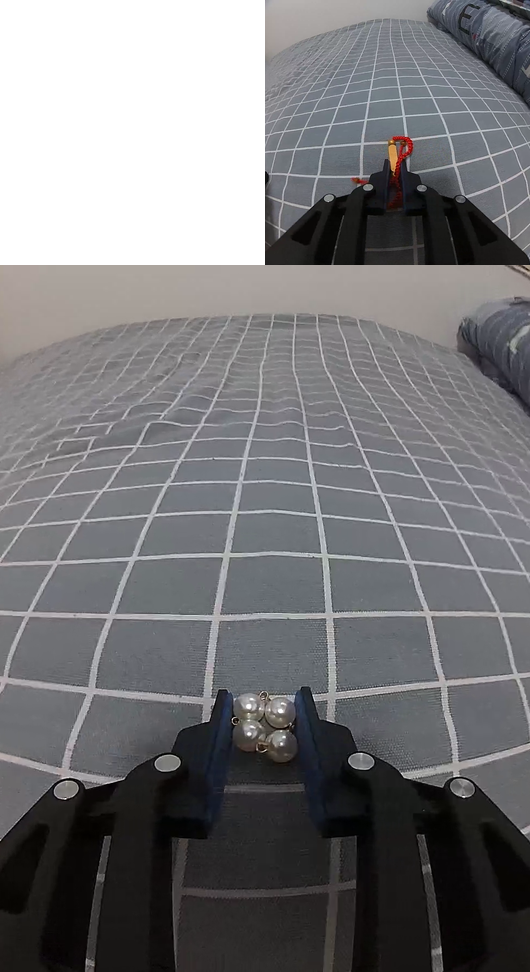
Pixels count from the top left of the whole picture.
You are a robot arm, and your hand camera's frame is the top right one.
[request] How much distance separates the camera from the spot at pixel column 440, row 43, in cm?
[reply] Seen from the camera, the spot at pixel column 440, row 43 lies at a depth of 39.3 cm.
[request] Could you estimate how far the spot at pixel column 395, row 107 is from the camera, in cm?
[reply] The spot at pixel column 395, row 107 has a depth from the camera of 17.1 cm.
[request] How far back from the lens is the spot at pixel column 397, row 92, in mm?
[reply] In this image, the depth of the spot at pixel column 397, row 92 is roughly 194 mm.
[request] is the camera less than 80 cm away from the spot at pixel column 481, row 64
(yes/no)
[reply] yes
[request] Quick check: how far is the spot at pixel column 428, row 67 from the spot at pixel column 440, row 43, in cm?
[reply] The spot at pixel column 440, row 43 lies at a distance from the spot at pixel column 428, row 67 of about 27.6 cm.
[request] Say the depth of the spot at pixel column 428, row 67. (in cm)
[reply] Along the camera's viewing axis, the spot at pixel column 428, row 67 is 25.5 cm out.
